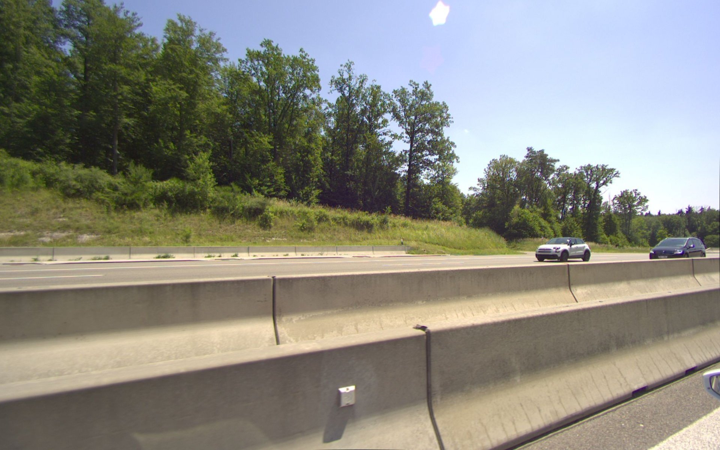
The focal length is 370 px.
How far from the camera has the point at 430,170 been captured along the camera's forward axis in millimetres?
58353

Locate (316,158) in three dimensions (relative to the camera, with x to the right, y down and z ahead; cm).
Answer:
(-608, -873, 4855)

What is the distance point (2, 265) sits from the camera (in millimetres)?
16212

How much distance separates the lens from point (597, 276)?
8001 millimetres

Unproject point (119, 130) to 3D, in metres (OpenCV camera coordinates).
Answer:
(-30.41, -11.64, 46.05)

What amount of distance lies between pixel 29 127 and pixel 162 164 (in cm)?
1124

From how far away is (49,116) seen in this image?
113 feet

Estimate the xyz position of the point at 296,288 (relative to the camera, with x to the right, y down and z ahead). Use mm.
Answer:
(-811, 705, 4487)

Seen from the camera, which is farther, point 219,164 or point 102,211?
point 219,164

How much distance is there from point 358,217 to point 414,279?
3058 cm

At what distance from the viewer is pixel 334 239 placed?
106 ft

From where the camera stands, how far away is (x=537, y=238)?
67.1 m

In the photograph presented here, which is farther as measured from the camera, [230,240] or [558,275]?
[230,240]

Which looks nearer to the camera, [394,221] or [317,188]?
[394,221]

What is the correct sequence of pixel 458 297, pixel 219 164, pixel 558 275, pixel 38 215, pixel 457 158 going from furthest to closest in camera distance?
1. pixel 457 158
2. pixel 219 164
3. pixel 38 215
4. pixel 558 275
5. pixel 458 297

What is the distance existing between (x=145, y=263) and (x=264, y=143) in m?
27.8

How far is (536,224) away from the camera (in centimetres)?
7151

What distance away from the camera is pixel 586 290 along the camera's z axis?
7.65 m

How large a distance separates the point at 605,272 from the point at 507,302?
346 centimetres

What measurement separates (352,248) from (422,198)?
1128 inches

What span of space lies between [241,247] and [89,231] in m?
9.72

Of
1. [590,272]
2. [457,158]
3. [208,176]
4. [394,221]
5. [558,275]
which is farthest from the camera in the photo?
[457,158]

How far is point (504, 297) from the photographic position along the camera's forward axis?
6376 mm
